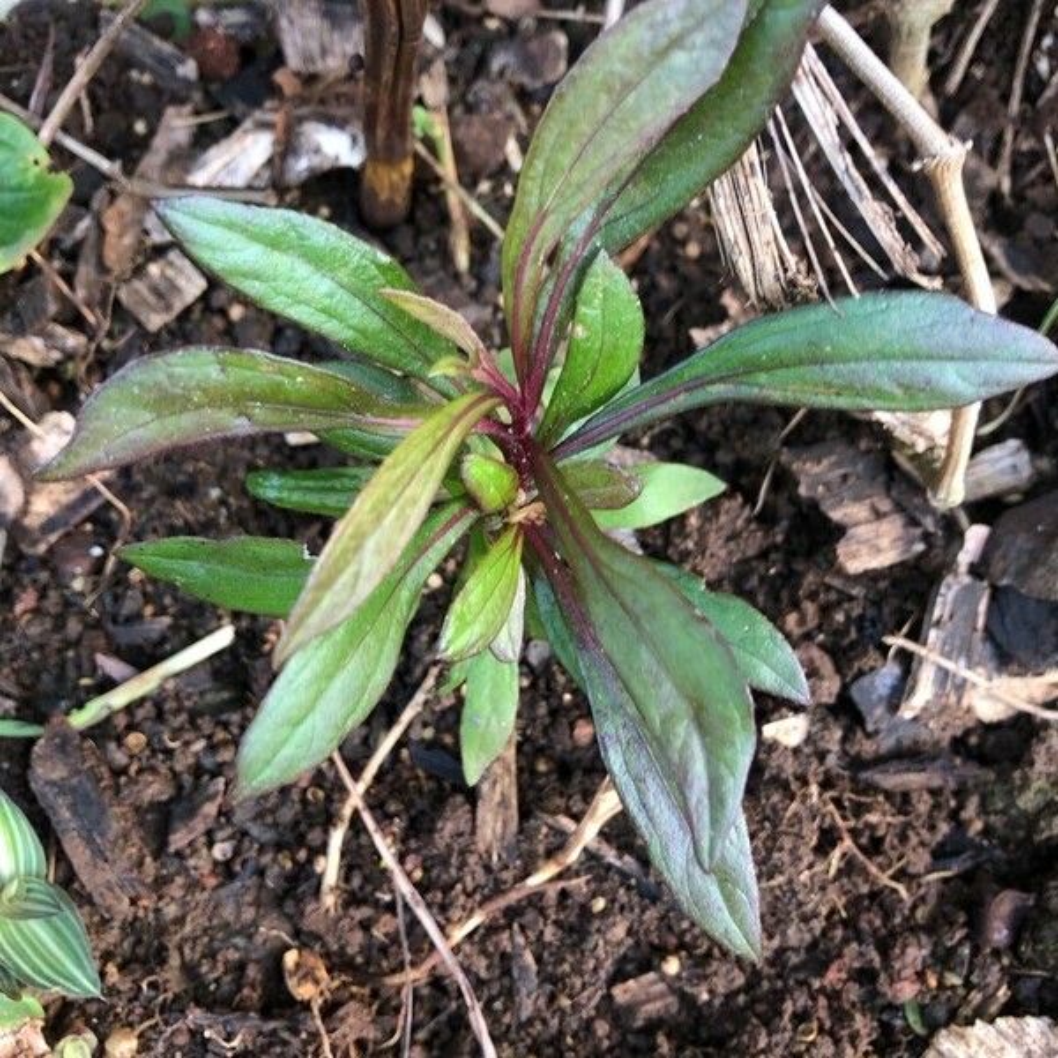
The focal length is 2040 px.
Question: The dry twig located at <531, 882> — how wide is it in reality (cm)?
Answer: 0.4 centimetres

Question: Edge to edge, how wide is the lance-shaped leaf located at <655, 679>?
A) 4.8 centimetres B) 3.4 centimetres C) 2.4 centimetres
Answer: C)

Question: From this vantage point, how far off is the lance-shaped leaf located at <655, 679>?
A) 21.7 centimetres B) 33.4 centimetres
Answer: B)

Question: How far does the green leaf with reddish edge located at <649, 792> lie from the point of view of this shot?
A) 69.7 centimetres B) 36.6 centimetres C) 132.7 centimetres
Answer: B)

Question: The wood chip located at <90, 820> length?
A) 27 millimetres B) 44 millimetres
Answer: B)

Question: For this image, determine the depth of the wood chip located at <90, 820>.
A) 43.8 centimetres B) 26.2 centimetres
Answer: A)

